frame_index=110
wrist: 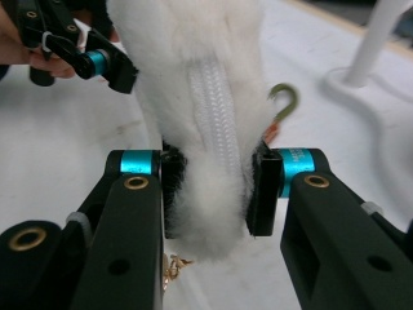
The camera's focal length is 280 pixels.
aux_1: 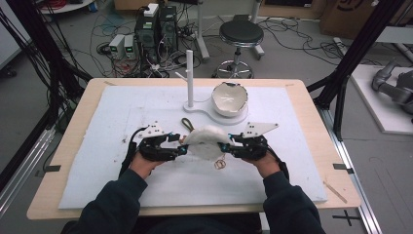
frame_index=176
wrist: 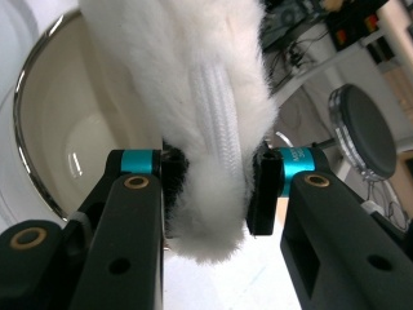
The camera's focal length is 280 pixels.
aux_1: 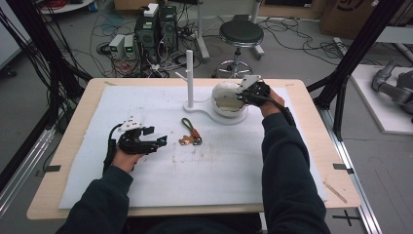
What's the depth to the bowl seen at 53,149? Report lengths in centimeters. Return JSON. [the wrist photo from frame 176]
{"result_cm": 16.4}
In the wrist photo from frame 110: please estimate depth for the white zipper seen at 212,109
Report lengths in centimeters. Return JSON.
{"result_cm": 9.1}
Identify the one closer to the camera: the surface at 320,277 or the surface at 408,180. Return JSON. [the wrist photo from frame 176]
{"result": "surface at 320,277"}
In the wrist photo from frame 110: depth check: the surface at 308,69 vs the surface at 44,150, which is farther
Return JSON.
{"result": "surface at 308,69"}
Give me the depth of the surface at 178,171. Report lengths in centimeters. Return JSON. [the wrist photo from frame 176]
{"result_cm": 9.2}
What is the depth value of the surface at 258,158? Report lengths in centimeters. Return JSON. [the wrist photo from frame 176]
{"result_cm": 9.2}
